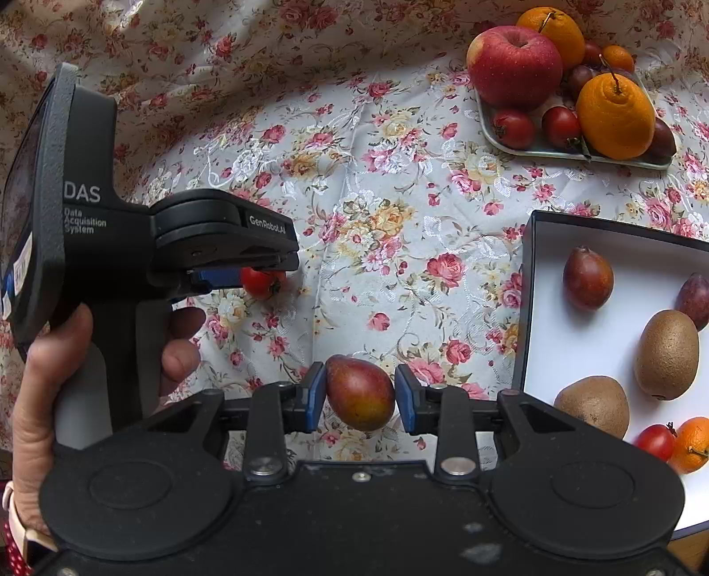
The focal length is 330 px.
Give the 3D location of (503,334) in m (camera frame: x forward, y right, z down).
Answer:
(0.210, 0.095, 0.030)

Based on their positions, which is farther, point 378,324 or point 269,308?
point 269,308

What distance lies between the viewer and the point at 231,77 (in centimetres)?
28.8

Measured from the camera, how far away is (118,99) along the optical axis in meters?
0.266

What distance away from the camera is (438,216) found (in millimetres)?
238

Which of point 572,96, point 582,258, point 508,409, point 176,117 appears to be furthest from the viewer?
point 176,117

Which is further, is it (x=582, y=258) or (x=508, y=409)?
(x=582, y=258)

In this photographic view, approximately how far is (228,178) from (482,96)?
0.252 m

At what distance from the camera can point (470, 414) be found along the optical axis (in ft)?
0.253

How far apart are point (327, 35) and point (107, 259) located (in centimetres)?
30.5

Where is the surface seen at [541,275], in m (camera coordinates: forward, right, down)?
(0.207, 0.124, -0.011)

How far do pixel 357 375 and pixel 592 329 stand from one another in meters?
0.175

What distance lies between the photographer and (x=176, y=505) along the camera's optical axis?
40 mm

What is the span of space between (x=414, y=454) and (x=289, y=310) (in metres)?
0.143

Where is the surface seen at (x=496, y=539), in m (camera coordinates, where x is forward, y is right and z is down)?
(0.037, 0.020, 0.038)

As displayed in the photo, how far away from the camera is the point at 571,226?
17.7 cm

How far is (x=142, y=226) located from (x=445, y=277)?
0.190 meters

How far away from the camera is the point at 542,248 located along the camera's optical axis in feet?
0.679

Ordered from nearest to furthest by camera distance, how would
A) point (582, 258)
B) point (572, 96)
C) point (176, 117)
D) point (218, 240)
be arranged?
point (218, 240) → point (582, 258) → point (572, 96) → point (176, 117)

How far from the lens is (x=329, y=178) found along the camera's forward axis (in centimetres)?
27.0

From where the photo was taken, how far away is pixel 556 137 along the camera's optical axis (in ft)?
0.677

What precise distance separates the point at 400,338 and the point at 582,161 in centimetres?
21.1

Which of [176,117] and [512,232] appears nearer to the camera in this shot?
[512,232]
